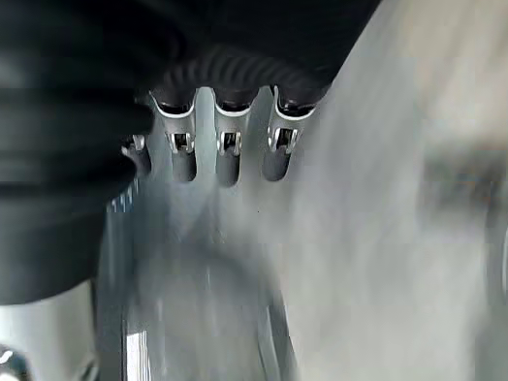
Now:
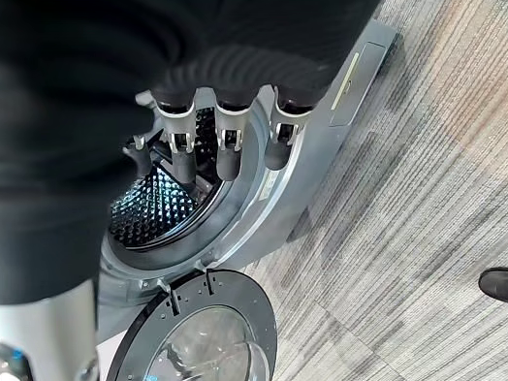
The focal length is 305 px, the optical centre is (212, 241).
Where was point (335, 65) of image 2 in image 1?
on the gripper
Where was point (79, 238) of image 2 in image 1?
on the gripper
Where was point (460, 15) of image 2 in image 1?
out of view
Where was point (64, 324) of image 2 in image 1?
on the gripper
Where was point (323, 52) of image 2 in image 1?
on the gripper
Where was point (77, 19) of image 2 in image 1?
on the gripper
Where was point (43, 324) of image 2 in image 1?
on the gripper
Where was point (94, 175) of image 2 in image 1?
on the gripper
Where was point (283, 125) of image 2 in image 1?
on the gripper
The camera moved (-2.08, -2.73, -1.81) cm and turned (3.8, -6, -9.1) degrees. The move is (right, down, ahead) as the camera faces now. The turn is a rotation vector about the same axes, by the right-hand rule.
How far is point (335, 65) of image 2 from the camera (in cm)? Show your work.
Match in image 1: it moves with the camera, so can't triangulate
Depth by eye ~ 8.8 cm
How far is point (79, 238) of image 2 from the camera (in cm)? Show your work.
Match in image 1: it moves with the camera, so can't triangulate
Depth by eye ~ 6.4 cm
